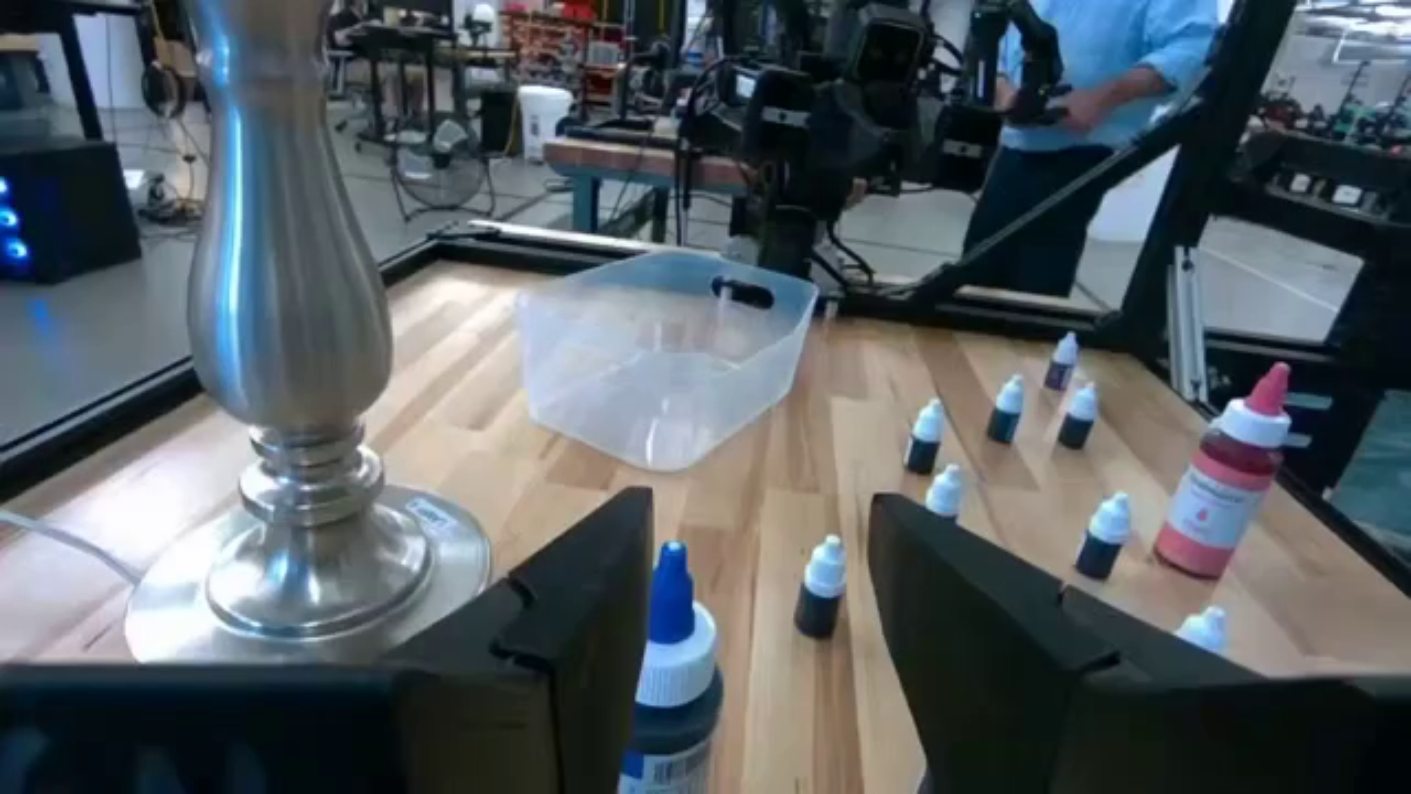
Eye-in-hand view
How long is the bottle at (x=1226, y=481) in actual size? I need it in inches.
4.8 inches
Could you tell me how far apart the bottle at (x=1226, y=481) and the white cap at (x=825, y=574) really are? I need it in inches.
9.1 inches
